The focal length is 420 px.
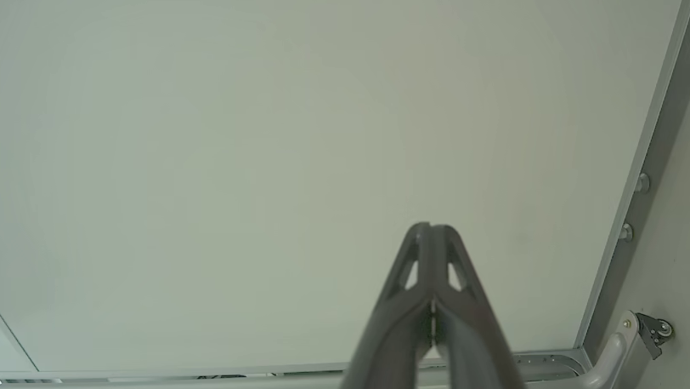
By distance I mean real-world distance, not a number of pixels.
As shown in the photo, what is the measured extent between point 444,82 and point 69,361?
2.994 feet

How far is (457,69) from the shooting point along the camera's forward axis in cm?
58.9

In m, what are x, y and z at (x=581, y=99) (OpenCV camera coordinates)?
(0.361, -0.147, 0.588)

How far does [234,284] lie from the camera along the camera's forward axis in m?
0.796

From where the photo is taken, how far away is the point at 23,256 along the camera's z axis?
773 mm

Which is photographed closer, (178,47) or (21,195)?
(178,47)

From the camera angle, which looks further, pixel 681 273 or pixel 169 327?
pixel 169 327

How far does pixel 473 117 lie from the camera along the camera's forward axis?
24.44 inches

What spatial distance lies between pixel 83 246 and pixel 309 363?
1.518 ft

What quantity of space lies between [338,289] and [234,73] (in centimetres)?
41.7

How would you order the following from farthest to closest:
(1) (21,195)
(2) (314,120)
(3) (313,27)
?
(1) (21,195)
(2) (314,120)
(3) (313,27)

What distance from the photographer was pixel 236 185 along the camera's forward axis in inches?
27.49

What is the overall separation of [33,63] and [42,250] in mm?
316

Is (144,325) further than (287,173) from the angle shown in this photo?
Yes

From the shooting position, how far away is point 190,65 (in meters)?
0.613

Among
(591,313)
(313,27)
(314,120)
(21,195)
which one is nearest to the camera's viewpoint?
(313,27)

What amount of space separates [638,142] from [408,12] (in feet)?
1.400

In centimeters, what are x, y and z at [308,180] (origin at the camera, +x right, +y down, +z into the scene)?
(-5.7, -2.3, 69.3)

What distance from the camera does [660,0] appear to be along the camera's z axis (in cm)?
50.7

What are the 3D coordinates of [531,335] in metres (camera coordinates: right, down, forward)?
(0.403, 0.308, 0.845)

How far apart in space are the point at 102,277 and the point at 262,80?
46.6 cm

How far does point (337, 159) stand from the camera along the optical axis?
2.209 feet

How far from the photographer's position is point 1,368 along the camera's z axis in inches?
35.08
